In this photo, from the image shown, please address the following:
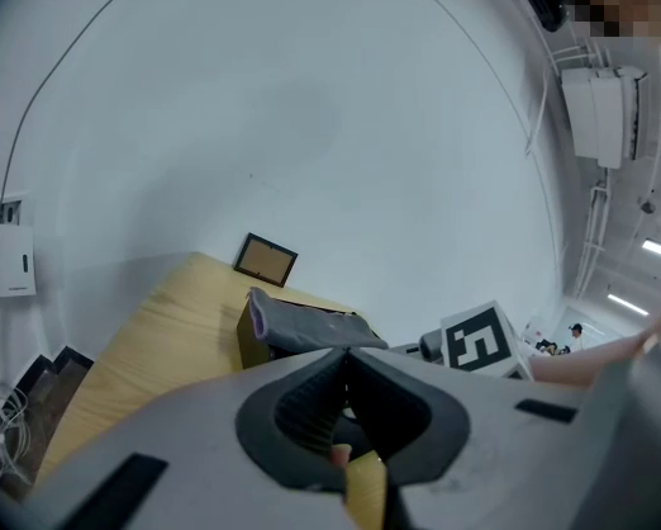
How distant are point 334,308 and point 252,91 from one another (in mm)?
667

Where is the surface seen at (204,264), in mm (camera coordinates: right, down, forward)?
(-315, 2, 434)

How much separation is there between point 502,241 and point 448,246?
0.575 m

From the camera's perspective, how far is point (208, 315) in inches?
11.94

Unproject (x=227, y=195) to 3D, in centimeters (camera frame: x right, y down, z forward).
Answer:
(-26.5, -17.2, 43.9)

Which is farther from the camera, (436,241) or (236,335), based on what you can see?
(436,241)

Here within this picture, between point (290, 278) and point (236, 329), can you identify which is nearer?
point (236, 329)

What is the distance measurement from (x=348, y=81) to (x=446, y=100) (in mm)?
428

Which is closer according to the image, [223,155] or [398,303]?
[223,155]

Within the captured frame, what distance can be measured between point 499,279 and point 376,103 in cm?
136.5

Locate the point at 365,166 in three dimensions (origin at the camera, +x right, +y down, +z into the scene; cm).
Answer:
(10.3, -29.5, 52.3)

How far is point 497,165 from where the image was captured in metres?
0.717

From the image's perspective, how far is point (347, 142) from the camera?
18.96 inches

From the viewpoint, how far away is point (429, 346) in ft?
0.538

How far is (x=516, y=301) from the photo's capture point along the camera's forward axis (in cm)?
138.4

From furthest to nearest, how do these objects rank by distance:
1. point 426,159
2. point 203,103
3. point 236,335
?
point 426,159 > point 203,103 > point 236,335

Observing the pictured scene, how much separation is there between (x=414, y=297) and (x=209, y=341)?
758 millimetres

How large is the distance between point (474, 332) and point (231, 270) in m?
0.520

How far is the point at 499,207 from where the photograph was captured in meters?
0.819

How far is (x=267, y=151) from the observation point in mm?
432

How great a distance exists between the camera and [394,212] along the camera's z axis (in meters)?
0.607

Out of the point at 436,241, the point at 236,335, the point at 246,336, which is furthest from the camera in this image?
the point at 436,241

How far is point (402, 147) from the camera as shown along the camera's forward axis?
0.535 m
